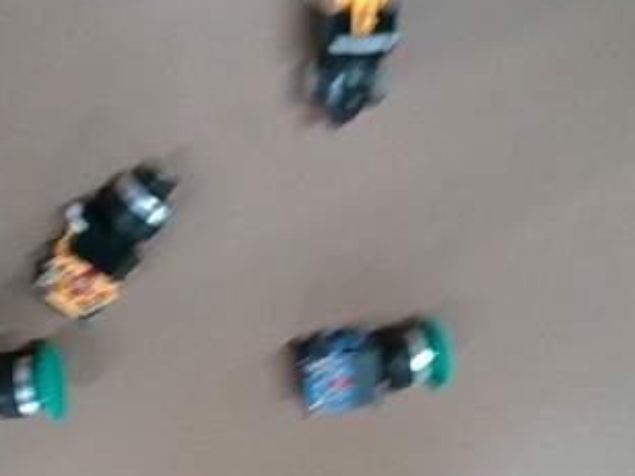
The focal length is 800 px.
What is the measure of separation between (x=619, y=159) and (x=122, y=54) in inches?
10.41

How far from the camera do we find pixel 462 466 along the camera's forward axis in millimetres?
501

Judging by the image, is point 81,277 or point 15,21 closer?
point 15,21

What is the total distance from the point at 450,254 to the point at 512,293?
49mm

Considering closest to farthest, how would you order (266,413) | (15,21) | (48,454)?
1. (15,21)
2. (48,454)
3. (266,413)

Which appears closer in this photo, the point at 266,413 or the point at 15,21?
the point at 15,21

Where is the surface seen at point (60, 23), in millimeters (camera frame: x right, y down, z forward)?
(-108, -90, 329)

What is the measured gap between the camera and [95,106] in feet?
1.14

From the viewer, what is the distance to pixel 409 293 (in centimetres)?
43.7

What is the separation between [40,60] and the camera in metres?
0.33

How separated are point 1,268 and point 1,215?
0.090ft

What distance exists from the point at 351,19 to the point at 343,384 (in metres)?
0.18

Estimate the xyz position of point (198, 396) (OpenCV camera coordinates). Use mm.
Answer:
(-64, 86, 423)

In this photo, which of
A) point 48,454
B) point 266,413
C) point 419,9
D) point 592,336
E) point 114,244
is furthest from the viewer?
point 592,336

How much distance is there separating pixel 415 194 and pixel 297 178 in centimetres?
6.3

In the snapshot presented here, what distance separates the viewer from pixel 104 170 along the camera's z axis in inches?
14.13

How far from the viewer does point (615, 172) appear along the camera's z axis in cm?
44.5

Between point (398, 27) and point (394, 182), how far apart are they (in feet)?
0.25

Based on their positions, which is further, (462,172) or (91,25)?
(462,172)

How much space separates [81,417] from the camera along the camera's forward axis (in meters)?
0.41

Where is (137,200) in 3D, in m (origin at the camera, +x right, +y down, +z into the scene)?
(-0.079, -0.016, 0.344)

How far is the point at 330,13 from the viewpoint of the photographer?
335mm

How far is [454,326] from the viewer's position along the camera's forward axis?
1.493 feet
